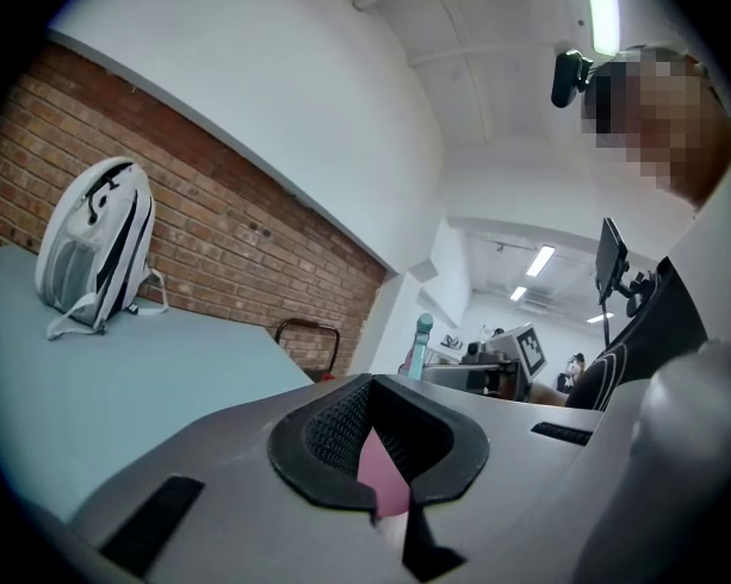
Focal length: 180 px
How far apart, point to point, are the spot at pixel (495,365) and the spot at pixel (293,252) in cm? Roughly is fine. Roughly 95 centimetres.
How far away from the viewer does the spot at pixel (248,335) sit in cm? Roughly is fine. Depth: 70 centimetres.
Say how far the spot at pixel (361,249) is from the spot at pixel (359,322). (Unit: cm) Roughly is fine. It comes to 62 centimetres.
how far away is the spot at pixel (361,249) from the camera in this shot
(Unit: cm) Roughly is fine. The spot at pixel (361,249) sits about 132 centimetres away.
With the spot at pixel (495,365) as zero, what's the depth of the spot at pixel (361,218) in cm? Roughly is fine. 85 centimetres farther.
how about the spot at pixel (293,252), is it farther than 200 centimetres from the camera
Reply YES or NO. NO
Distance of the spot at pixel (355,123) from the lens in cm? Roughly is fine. Roughly 79 centimetres.
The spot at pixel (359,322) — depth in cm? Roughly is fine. Its depth is about 154 centimetres.
